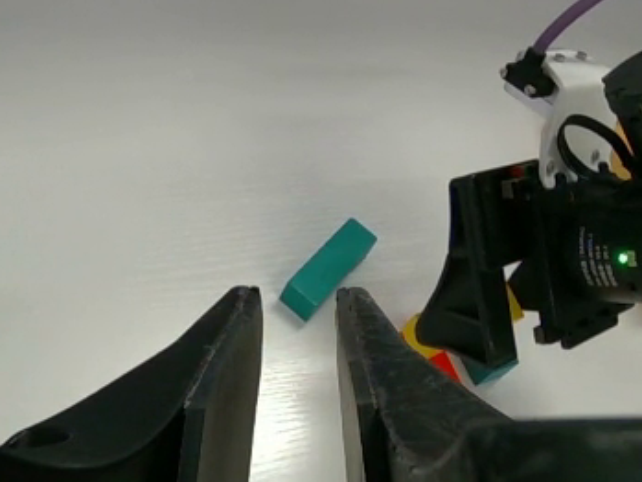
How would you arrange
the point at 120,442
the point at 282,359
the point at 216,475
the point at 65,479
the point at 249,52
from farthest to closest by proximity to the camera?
the point at 249,52
the point at 282,359
the point at 216,475
the point at 120,442
the point at 65,479

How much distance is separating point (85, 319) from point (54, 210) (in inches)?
3.18

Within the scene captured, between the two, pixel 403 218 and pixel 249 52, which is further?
pixel 249 52

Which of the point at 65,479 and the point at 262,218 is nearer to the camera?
the point at 65,479

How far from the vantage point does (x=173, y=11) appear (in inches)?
23.46

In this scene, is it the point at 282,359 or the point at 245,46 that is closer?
the point at 282,359

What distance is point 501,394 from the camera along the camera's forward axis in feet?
1.61

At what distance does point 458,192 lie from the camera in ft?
1.18

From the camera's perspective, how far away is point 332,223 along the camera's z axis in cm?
52.6

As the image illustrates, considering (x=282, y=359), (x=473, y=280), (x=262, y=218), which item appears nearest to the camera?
(x=473, y=280)

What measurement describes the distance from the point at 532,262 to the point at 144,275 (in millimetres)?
241

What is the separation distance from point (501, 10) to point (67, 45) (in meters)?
0.43

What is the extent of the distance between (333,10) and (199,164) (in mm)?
230

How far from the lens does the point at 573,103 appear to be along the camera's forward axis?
0.34m

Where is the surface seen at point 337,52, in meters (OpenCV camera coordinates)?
(0.014, -0.165, 0.626)

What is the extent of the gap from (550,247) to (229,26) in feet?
1.20

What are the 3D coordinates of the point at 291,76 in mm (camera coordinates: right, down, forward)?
(-25, -137, 595)

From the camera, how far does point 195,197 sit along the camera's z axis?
504mm

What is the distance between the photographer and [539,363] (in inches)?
20.26

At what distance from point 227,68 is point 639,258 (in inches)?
14.52

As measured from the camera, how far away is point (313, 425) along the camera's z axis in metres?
0.44

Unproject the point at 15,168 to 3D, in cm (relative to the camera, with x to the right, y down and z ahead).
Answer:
(-20.3, -4.8, 47.6)

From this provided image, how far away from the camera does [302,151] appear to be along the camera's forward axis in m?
0.55
